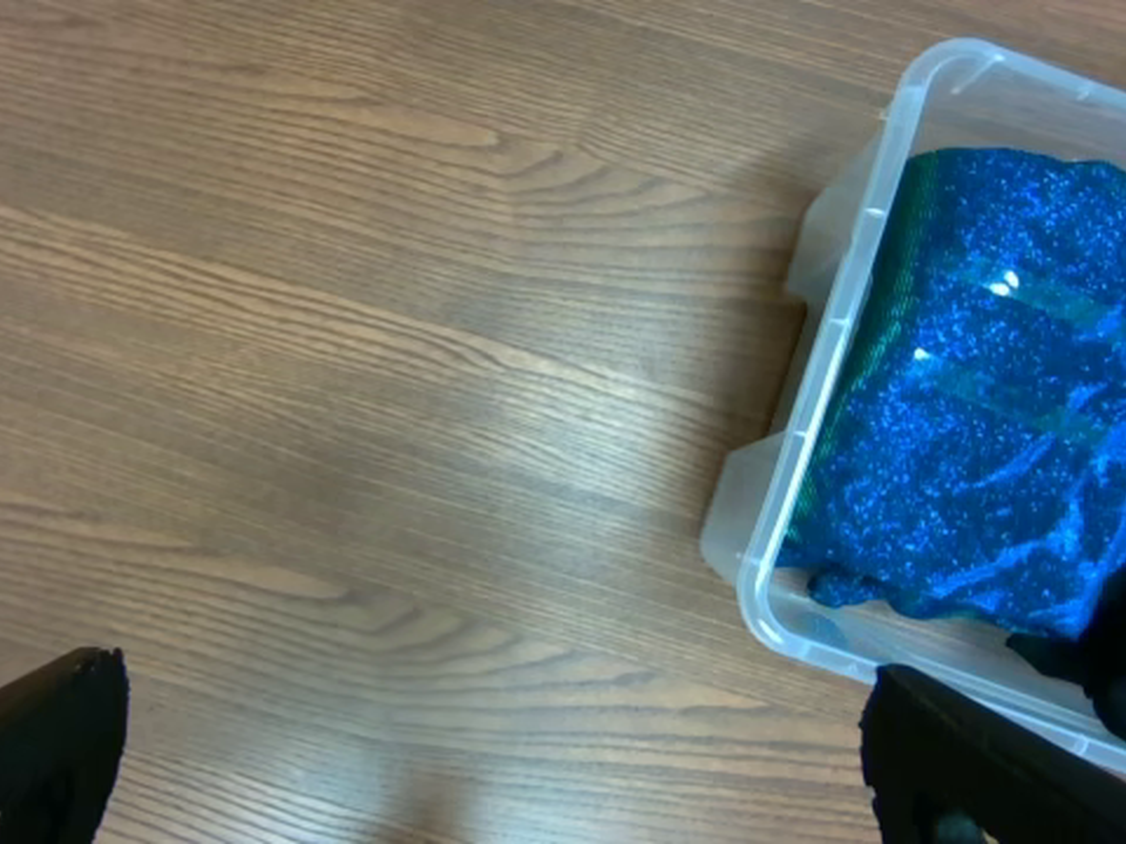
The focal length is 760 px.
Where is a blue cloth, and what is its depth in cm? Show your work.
Position in the image: (1047, 320)
Edge pixels: (951, 612), (1099, 162)
Span in pixels = √((1099 − 951)² + (612 − 162)²) = 474 px
Physical span ≈ 20.5 cm
Distance = focal length × physical span / span in pixels = 760 × 20.5 / 474 = 32.9 cm
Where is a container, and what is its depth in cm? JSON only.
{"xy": [981, 97], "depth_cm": 33.6}
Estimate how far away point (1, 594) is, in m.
0.44
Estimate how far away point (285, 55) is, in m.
0.46
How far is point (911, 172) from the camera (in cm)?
33.8
